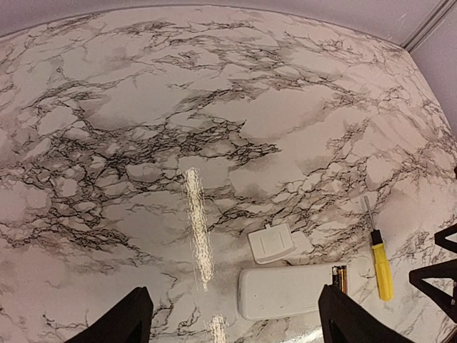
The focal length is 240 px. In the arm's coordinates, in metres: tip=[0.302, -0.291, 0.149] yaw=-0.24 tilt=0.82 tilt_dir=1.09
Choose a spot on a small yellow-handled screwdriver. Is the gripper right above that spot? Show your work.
Small yellow-handled screwdriver: pixel (381, 262)
Where the gripper would land: (201, 280)
Offset right in the image: about 0.226 m
Offset up in the image: about 0.002 m
Image right, in the arm's axes = (cos(yaw), sin(yaw)) = (cos(-0.24), sin(-0.24)) = (0.971, -0.238)
Image up, in the arm's axes = (-sin(yaw), cos(yaw)) = (0.238, 0.971)
Move = offset right * image right + offset up * image up = 0.226 * (0.971, -0.238) + 0.002 * (0.238, 0.971) = (0.220, -0.052) m
Target = tip + move = (0.302, -0.291) + (0.220, -0.052) = (0.522, -0.343) m
Length of the move = sqrt(0.220^2 + (-0.052)^2) = 0.226 m
Lined up (within 0.02 m)? 0.226 >= 0.02, so no
